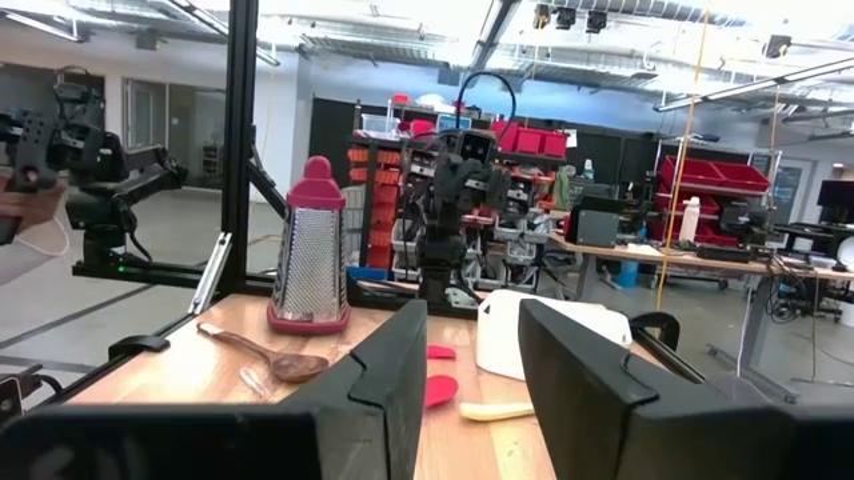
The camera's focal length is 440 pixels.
> If the brownish utensil near x=295, y=367 had to be moved to sit on the centre marker, should it go left or right?
right
> If the photo were mistakenly rotated 180 degrees and then flipped top-to-bottom, which side of centre would the brownish utensil near x=295, y=367 be on, left or right?
right
> Which side of the thin wooden handle near x=478, y=412 is its far side from the gripper, right or left, as the camera sees it?
right
